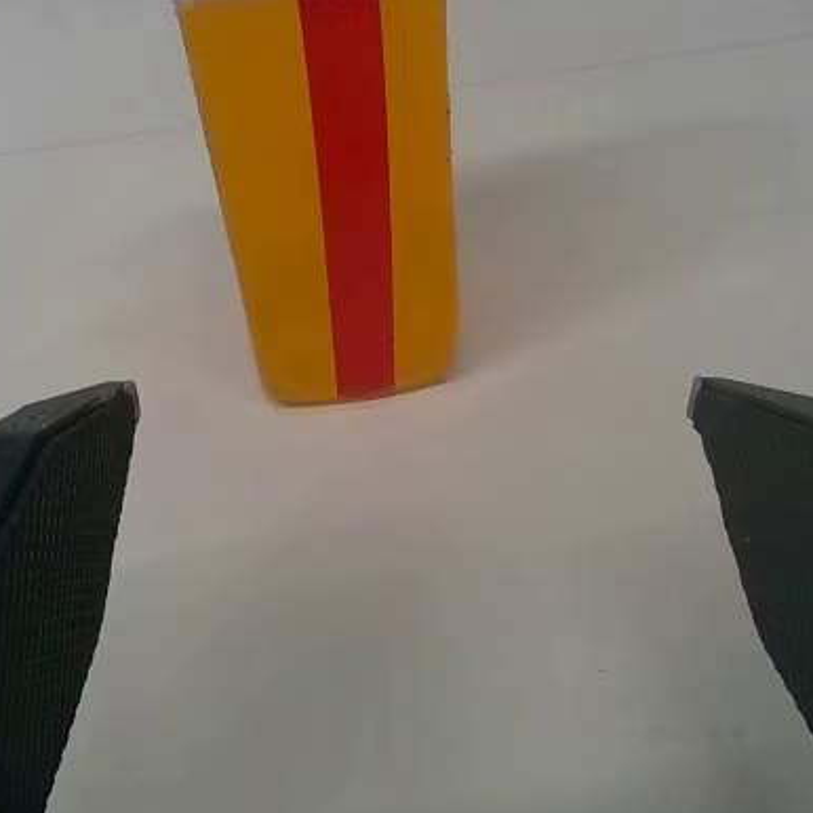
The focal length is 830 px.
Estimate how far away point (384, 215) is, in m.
0.15
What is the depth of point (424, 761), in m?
0.11
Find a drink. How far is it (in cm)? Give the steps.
Location: (312, 186)
Edges: (201, 117), (449, 109)
Size in the image = √((449 − 201)² + (117 − 109)²) = 248 px
Physical size ≈ 4.2 cm
Distance = focal length × physical size / size in the image = 830 × 4.2 / 248 = 14.1 cm
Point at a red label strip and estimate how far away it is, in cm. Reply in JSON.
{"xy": [348, 123], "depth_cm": 13.9}
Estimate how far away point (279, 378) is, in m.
0.16
